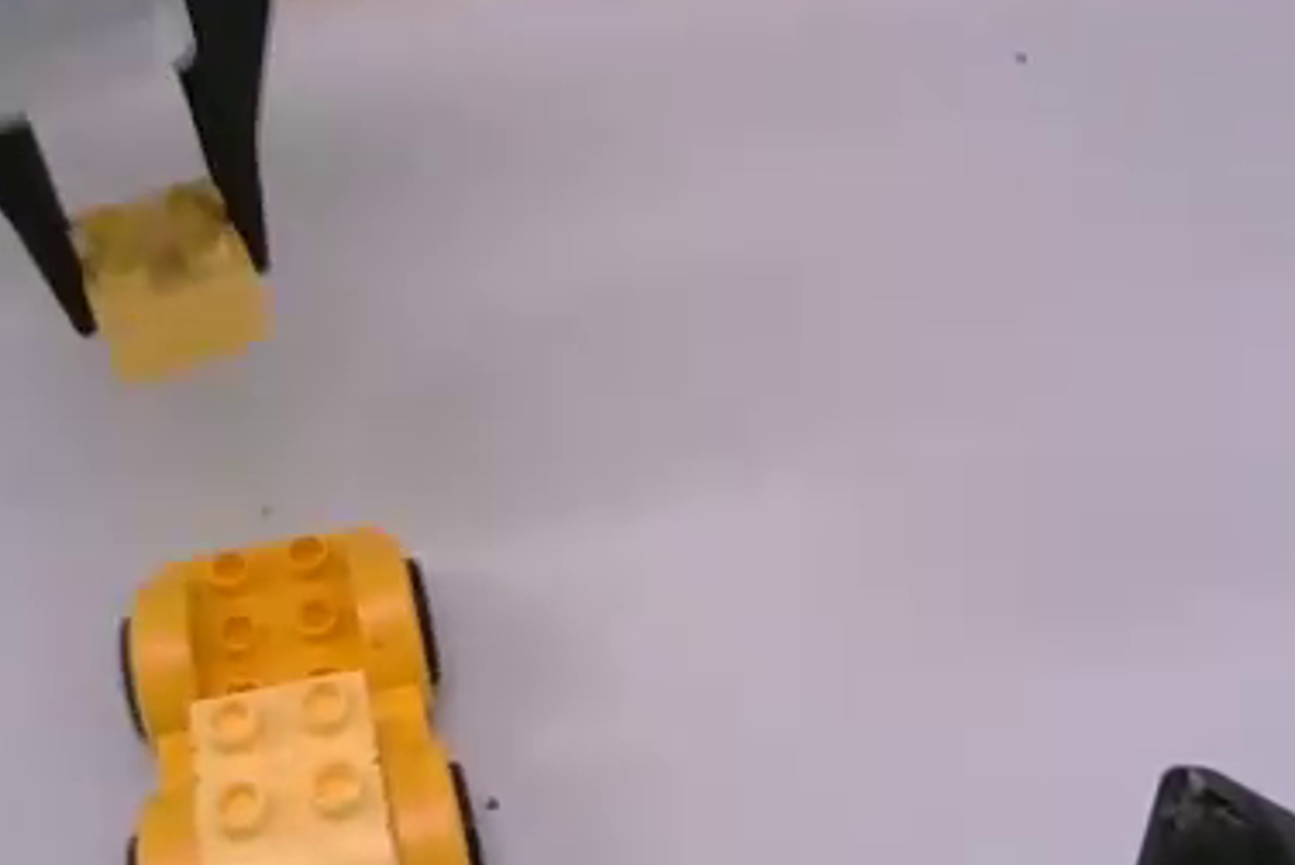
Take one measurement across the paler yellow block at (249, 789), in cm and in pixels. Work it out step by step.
Actual span ≈ 5.4 cm
Opposite edges: (140, 811), (444, 751)
Span in pixels = √((444 - 140)² + (811 - 751)²) = 310 px
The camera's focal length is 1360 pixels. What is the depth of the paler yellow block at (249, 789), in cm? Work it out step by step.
Distance = focal length · actual span / span in pixels = 1360 · 5.4 / 310 = 23.7 cm
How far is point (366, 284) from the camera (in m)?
0.376
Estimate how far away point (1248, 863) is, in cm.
8.1
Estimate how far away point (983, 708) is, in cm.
27.3
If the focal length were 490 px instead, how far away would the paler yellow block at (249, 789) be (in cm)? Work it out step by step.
Distance = focal length · actual span / span in pixels = 490 · 5.4 / 310 = 8.5 cm
